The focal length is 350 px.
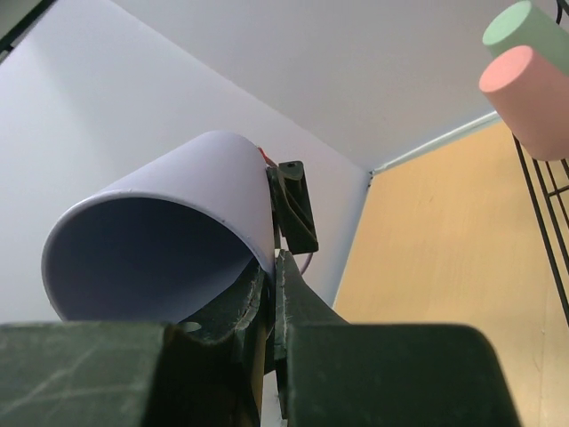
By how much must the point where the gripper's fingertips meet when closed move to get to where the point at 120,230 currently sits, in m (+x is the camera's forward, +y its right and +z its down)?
(0.009, -0.070, -0.013)

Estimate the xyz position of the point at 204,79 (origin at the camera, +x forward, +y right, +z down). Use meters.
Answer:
(0.901, -0.210, -0.352)

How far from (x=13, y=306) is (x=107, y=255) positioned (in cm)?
66.6

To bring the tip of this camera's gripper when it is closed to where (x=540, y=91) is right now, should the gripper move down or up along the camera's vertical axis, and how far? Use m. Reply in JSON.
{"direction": "up", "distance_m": 0.152}

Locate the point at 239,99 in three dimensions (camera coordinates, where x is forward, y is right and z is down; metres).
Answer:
(0.940, -0.125, -0.313)

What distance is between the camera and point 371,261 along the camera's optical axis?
2.858 feet

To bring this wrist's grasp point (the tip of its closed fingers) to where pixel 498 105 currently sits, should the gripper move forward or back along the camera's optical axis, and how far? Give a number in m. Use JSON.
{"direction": "forward", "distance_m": 0.252}

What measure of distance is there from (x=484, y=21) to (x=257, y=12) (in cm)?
43.8

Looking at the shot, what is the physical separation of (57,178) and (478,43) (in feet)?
2.832

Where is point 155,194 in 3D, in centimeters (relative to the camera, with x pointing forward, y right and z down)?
(10.8, -4.0, -0.7)

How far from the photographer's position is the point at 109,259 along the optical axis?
0.150 metres

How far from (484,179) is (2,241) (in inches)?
36.67

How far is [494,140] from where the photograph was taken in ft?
2.358

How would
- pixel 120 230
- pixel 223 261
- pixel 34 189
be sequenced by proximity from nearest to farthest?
pixel 120 230, pixel 223 261, pixel 34 189

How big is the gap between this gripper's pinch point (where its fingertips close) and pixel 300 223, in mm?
96

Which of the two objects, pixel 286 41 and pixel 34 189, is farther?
pixel 286 41

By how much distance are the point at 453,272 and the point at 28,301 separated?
79.6 cm

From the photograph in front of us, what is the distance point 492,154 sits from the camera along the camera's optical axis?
27.69 inches

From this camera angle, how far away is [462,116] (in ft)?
2.633

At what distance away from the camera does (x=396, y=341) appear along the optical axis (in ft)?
0.107

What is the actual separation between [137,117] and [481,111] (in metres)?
0.777

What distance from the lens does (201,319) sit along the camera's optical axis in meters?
0.080

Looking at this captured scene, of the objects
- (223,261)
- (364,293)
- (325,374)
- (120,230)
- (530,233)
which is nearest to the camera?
(325,374)

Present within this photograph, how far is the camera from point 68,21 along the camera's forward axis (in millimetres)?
770

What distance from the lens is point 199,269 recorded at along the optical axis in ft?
0.627

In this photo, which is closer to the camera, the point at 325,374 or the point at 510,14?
the point at 325,374
